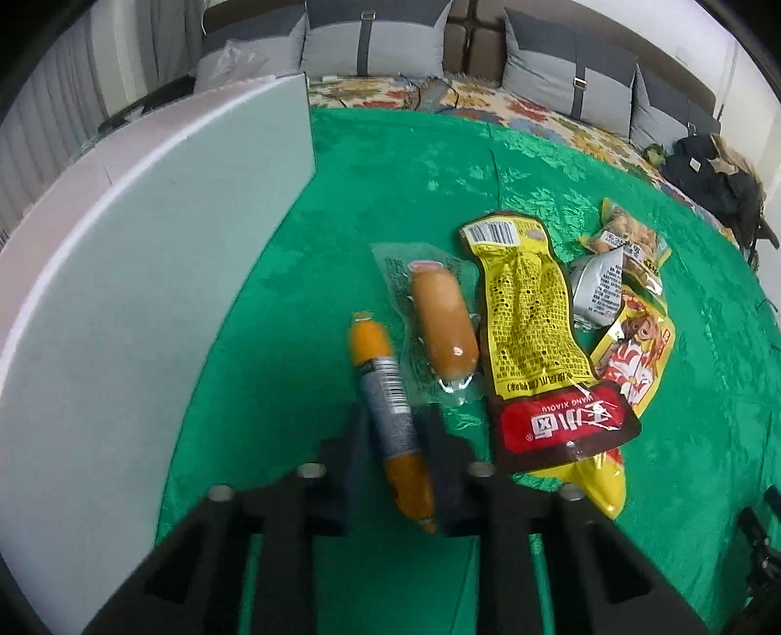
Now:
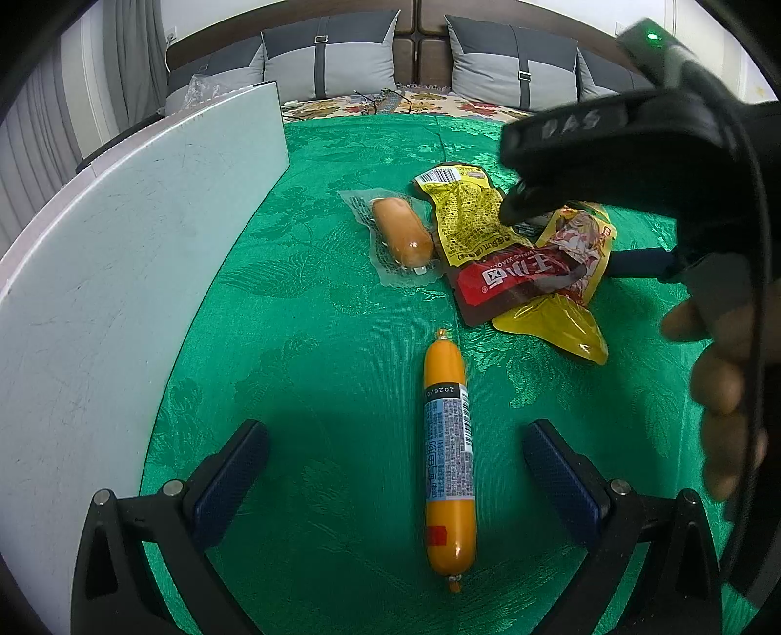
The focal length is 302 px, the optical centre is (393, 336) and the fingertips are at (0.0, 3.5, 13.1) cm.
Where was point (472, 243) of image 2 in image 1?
[527, 368]
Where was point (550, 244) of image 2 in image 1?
[609, 370]
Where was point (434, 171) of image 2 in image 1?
[488, 223]
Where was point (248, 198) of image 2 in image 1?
[263, 226]
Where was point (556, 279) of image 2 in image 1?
[607, 435]
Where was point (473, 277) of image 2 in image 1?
[520, 418]
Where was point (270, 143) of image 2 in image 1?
[292, 153]
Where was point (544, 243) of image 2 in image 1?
[603, 364]
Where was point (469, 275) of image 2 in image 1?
[515, 415]
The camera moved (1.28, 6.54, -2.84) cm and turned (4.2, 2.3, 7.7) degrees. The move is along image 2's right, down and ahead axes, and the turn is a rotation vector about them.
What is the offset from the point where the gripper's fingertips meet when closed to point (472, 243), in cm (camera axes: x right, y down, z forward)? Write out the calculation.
In image 1: (527, 368)
Lens distortion: small
Without the rotation = (527, 368) rotated by (-4.2, -2.3, -7.7) degrees = (518, 372)
Disparity in y = 372 − 243 = 129 px
Pixels from centre = 372 − 336 = 36 px
Depth = (focal length × move down − pixels from centre × move ahead) / disparity = (302 × 6.54 − 36 × (-2.84)) / 129 = (1975.08 − (-102.24)) / 129 = 2077.32 / 129 = 16.1 cm
Right of the camera ≈ 4.4 cm
Down from the camera ≈ -5.3 cm
From the fingertips = (right, down, depth) − fingertips = (4.4, -5.3, 16.1) − (0.0, 3.5, 13.1) = (4.4, -8.8, 3.0) cm
Would the fingertips close on that exact spot? no
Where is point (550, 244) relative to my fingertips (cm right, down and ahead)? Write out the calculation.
In image 1: (609, 370)
Lens distortion: too large to triangulate
Depth by eye ≈ 15.4 cm
Right of the camera ≈ 9.2 cm
Down from the camera ≈ -5.4 cm
From the fingertips = (right, down, depth) − fingertips = (9.2, -5.4, 15.4) − (0.0, 3.5, 13.1) = (9.2, -8.9, 2.3) cm
Would the fingertips close on that exact spot? no
